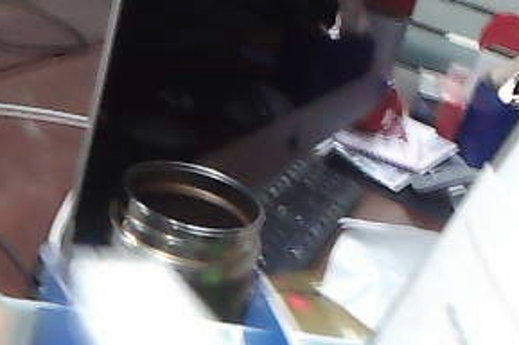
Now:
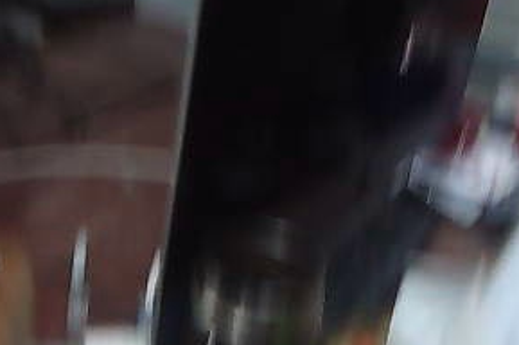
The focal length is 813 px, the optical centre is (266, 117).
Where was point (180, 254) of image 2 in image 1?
[97, 181]
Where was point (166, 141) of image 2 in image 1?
[80, 94]
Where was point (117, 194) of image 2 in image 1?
[21, 147]
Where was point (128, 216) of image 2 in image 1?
[32, 169]
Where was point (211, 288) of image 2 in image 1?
[132, 219]
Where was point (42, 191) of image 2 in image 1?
out of view
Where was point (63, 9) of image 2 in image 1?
out of view
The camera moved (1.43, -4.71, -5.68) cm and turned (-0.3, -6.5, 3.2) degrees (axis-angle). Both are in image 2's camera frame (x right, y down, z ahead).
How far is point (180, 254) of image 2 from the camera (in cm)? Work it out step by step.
Same point in image 1: (97, 181)
Lens distortion: small
With the camera's turn undone = (97, 181) rotated by (0.3, 6.5, -3.2) degrees = (195, 182)
Shift in y = 182 - 254 = -72 px
Pixels from centre = 182 - 117 = 65 px
Depth = (focal length · move down - pixels from centre · move ahead) / shift = (813 · (-4.71) - 65 · (-5.68)) / (-72) = (-3829.23 - (-369.2)) / (-72) = -3460.03 / (-72) = 48.1 cm
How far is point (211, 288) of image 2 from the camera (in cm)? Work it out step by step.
Same point in image 1: (132, 219)
Lens distortion: small
With the camera's turn undone = (132, 219) rotated by (0.3, 6.5, -3.2) degrees = (231, 218)
Shift in y = 218 - 288 = -70 px
Pixels from centre = 218 - 117 = 101 px
Depth = (focal length · move down - pixels from centre · move ahead) / shift = (813 · (-4.71) - 101 · (-5.68)) / (-70) = (-3829.23 - (-573.68)) / (-70) = -3255.55 / (-70) = 46.5 cm
